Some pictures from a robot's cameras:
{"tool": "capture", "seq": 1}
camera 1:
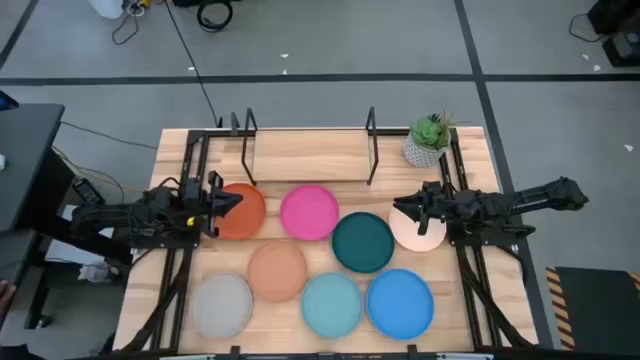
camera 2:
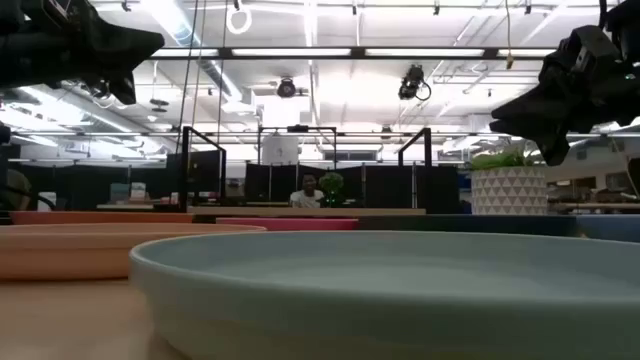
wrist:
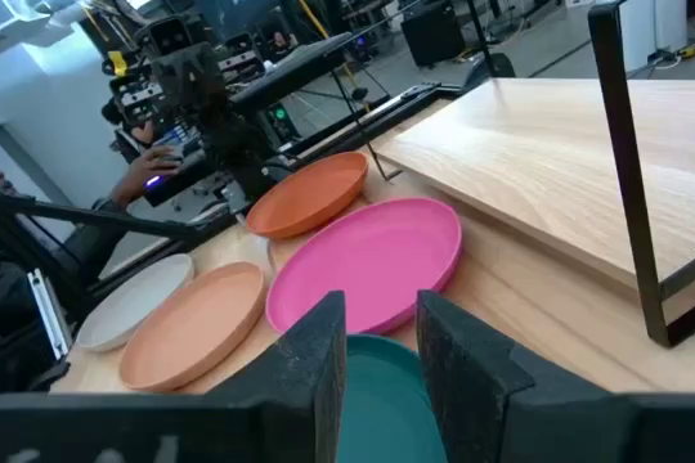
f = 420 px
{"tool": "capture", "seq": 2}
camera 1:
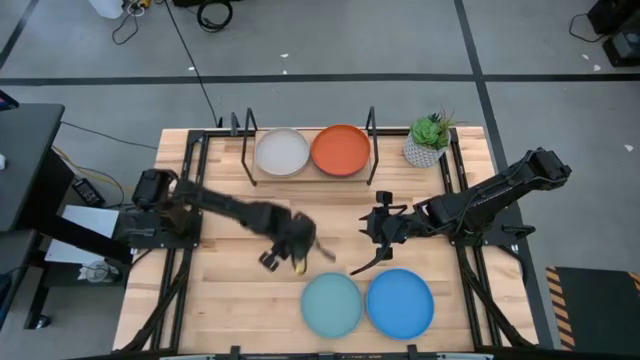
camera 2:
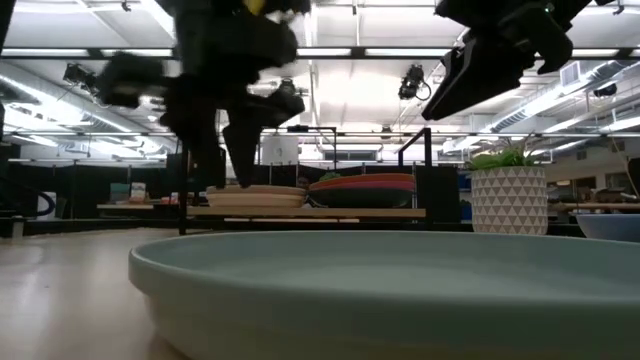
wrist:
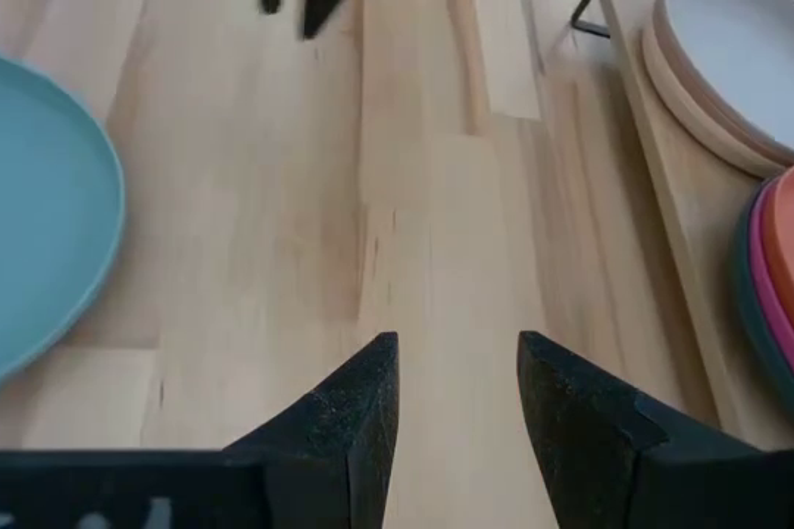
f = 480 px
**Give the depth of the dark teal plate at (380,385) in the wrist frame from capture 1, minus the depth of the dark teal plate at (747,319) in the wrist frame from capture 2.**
1.8in

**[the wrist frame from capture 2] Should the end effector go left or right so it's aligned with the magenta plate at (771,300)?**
right

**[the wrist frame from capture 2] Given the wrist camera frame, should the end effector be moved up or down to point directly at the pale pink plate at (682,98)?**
up

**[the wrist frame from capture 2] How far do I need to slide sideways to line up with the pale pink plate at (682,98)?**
right: 6.3in

